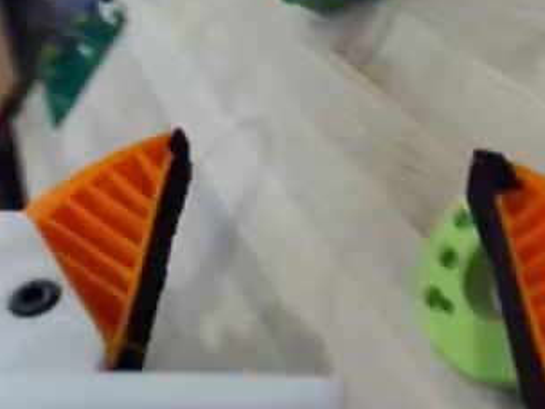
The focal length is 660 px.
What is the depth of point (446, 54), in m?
0.38
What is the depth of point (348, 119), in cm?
41.6
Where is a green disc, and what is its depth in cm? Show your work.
Position in the image: (464, 327)
Endpoints: (439, 224), (478, 383)
Apparent size = √((478 - 439)² + (383 - 224)²) = 164 px
True size ≈ 7.2 cm
Depth = focal length × true size / apparent size = 660 × 7.2 / 164 = 29.0 cm
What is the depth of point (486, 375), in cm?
26.6
